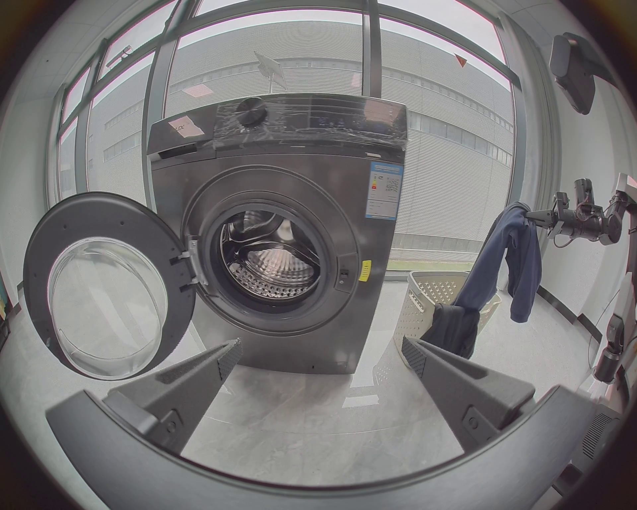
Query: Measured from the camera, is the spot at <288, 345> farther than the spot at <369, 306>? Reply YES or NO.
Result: YES
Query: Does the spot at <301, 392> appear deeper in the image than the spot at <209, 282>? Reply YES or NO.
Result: YES
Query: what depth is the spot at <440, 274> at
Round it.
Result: approx. 66 cm
